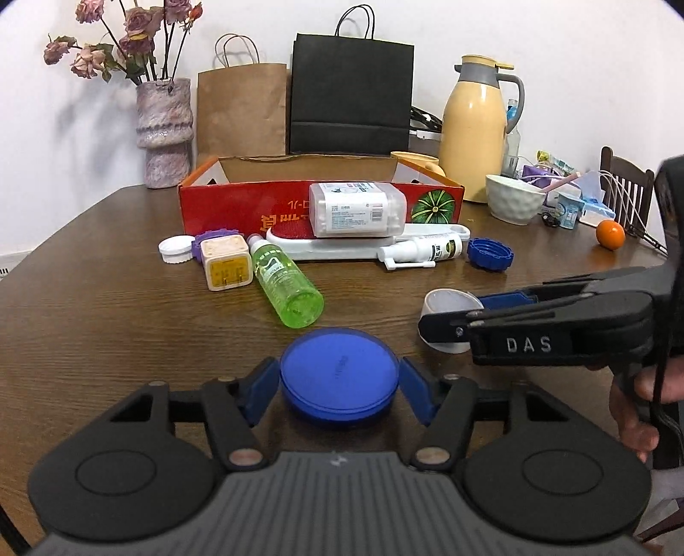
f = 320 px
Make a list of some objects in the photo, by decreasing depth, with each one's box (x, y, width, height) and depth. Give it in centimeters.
black paper bag: [290, 6, 124, 149], 56.6 cm
yellow thermos jug: [439, 55, 86, 148], 51.4 cm
blue bottle cap: [467, 238, 47, 34], 30.7 cm
red cardboard box: [179, 155, 285, 81], 30.6 cm
white bottle cap: [158, 235, 37, 29], 28.5 cm
white bottle cap: [247, 234, 25, 20], 28.2 cm
clear plastic container: [310, 182, 97, 56], 26.9 cm
green plastic bottle: [248, 234, 76, 94], 21.0 cm

